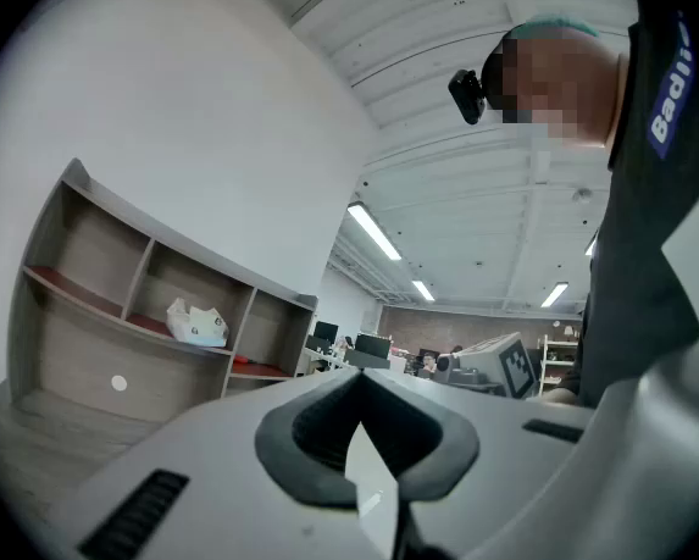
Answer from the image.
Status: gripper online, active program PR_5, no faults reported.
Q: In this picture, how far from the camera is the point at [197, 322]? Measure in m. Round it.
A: 0.4 m
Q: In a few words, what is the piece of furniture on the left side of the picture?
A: A wooden shelf unit
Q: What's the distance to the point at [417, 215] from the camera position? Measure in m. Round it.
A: 2.3 m
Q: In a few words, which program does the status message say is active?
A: Program PR_5
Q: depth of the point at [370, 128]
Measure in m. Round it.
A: 1.3 m
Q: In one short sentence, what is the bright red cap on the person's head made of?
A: The person's headwear isn't bright red; it looks teal-green at the top.
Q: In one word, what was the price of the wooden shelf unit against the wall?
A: Unknown
